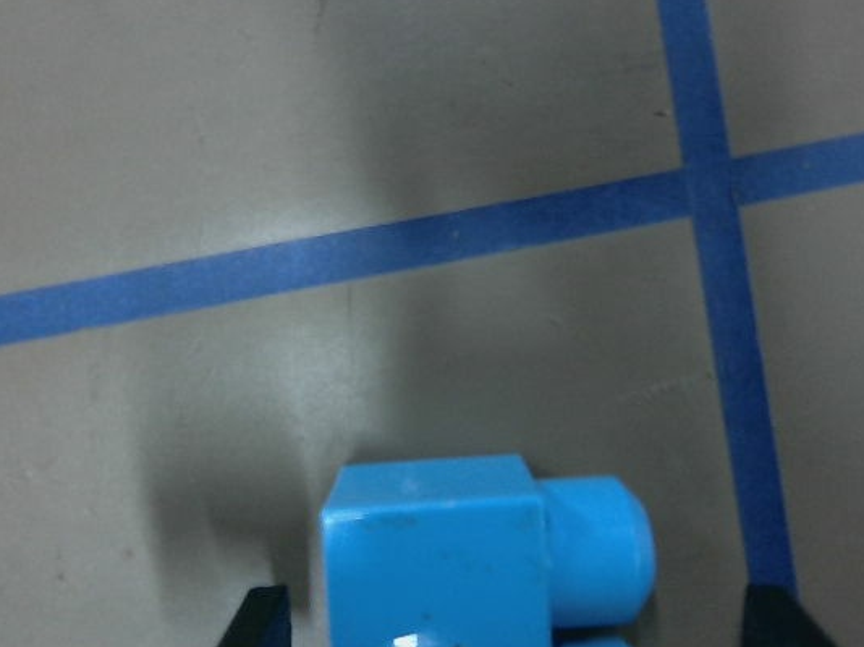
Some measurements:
From fingertips to the light-blue block located at 460,586, what's the distance? Report lengths in m. 0.038m.
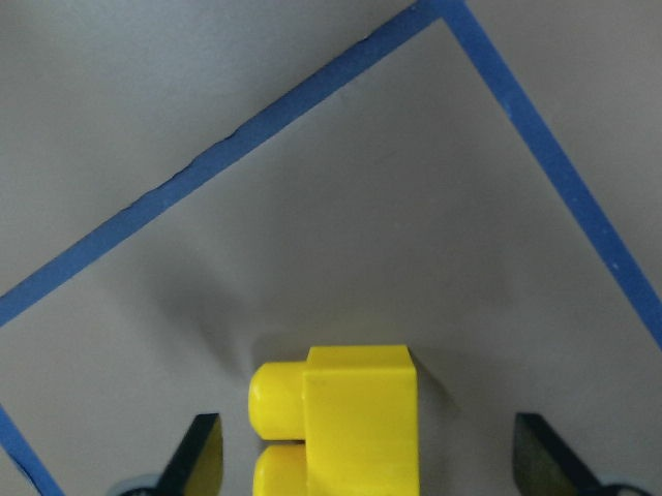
From fingertips to the block located at 347,414, what's the distance? Report lengths in m. 0.009m.
